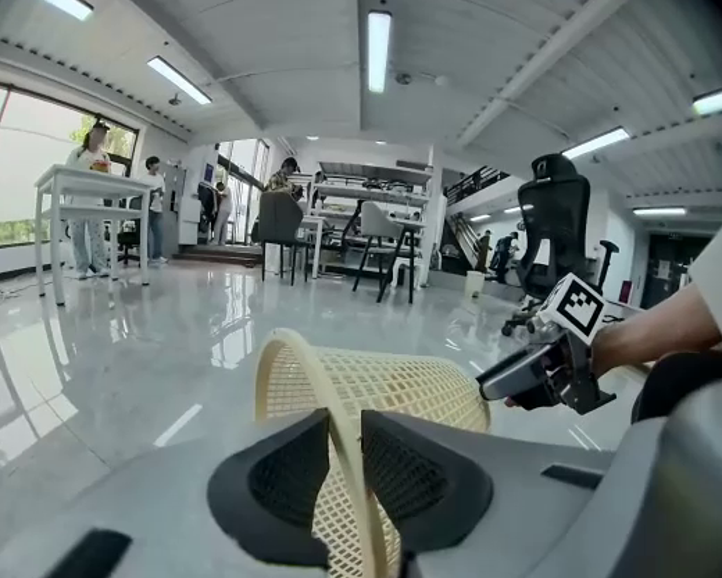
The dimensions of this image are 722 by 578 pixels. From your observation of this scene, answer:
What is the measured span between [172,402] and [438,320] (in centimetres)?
144.5

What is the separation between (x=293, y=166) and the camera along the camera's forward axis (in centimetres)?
263.8

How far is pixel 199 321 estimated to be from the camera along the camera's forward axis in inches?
30.05

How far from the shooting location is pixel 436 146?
11.510ft

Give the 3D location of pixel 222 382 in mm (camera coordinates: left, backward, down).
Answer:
(347, -432, 234)

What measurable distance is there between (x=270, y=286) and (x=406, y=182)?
3090mm

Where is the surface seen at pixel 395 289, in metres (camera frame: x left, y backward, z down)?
(-0.417, -2.562, 0.006)

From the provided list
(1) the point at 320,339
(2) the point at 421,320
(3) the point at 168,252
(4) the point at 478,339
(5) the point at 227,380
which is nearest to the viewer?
(5) the point at 227,380

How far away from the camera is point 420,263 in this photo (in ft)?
9.004

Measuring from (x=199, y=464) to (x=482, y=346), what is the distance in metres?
1.181

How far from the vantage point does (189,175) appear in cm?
353.7

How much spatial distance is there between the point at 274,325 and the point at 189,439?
0.645 metres

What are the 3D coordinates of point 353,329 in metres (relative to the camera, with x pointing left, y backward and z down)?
(0.036, -0.987, 0.196)

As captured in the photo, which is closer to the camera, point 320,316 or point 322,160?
point 320,316

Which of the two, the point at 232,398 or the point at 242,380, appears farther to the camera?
the point at 242,380

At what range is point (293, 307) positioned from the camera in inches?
47.63

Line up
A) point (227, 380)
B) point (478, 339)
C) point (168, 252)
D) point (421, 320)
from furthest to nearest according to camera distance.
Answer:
point (168, 252), point (421, 320), point (478, 339), point (227, 380)

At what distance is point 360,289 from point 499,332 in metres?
1.352

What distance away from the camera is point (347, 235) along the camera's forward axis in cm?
337.1

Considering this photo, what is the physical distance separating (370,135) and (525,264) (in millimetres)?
3732

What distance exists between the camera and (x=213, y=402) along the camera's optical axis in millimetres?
358

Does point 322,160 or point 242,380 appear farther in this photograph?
point 322,160

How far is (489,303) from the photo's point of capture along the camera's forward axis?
271.1 centimetres
